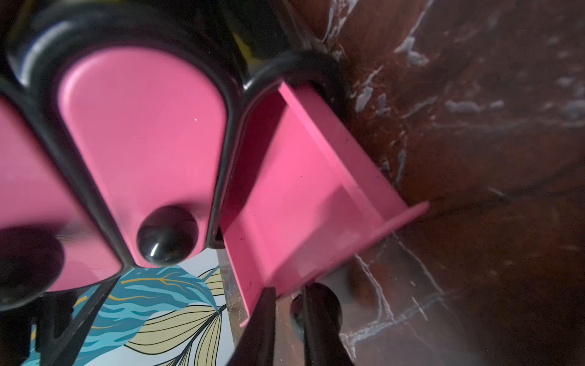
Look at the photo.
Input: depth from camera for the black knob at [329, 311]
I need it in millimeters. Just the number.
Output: 76
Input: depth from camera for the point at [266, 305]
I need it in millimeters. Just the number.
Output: 82
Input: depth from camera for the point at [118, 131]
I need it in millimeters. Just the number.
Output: 72
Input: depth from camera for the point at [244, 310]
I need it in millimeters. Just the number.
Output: 339
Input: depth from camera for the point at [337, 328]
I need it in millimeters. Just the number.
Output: 69
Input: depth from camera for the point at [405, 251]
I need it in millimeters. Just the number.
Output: 96
